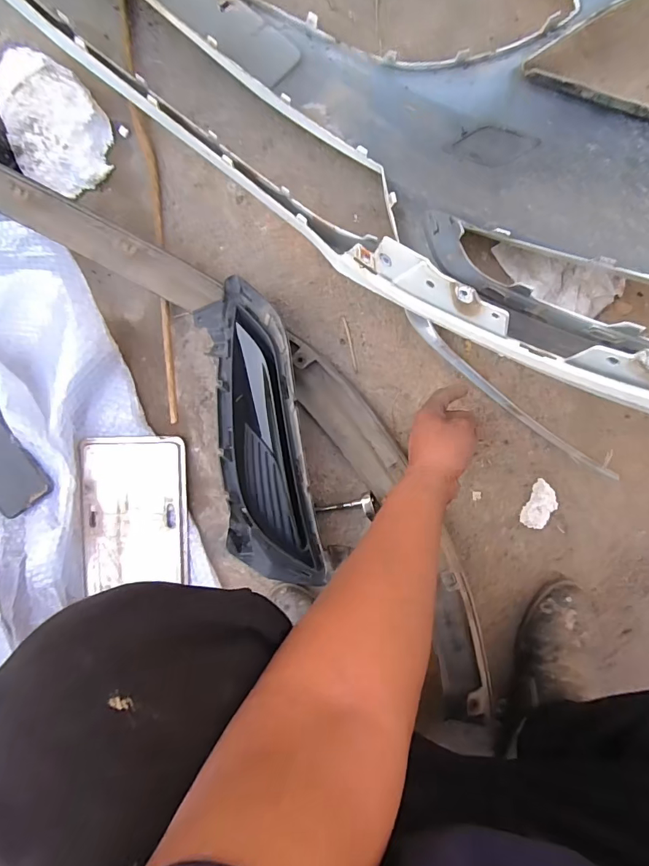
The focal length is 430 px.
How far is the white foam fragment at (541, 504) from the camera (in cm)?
59.4
